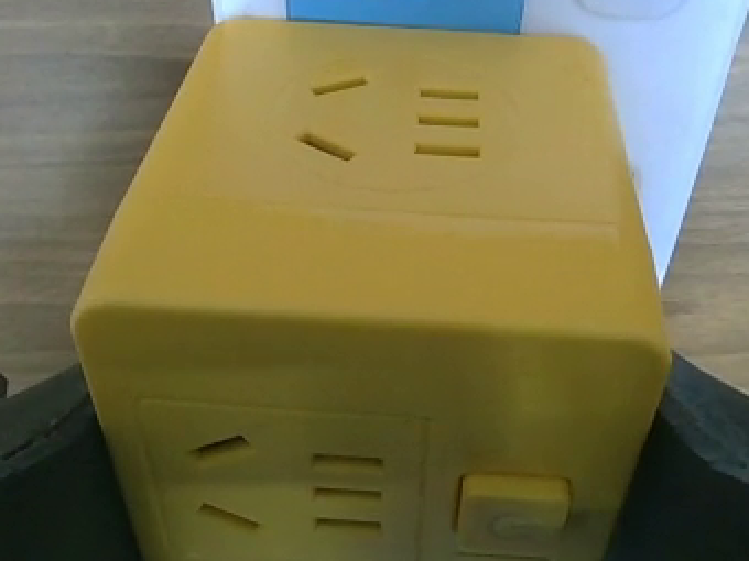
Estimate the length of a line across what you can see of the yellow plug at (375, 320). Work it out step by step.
Physical size: about 5.8 cm
Opposite edges: (81, 303), (664, 338)
Apparent size = sqrt((664 - 81)^2 + (338 - 303)^2) = 584 px
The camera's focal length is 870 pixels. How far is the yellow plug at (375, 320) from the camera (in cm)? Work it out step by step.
Distance = focal length * physical size / apparent size = 870 * 5.8 / 584 = 8.6 cm
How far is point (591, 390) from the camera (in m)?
0.089
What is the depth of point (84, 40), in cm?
21.6
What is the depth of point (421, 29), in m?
0.128
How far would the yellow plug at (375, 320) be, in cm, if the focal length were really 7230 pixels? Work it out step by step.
Distance = focal length * physical size / apparent size = 7230 * 5.8 / 584 = 71.8 cm
